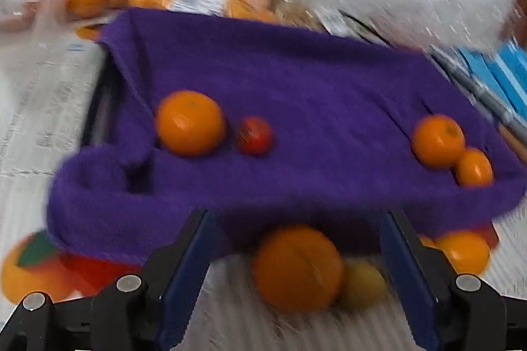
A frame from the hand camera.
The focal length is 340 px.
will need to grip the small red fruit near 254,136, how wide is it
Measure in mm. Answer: 22 millimetres or so.
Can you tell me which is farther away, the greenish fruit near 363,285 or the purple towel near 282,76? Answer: Farther: the purple towel
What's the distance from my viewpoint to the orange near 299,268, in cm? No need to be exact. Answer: Maybe 14 centimetres.
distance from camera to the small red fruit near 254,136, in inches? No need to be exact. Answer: The camera is 8 inches from the small red fruit near 254,136.
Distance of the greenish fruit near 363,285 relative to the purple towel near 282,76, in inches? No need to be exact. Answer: 8 inches or so.
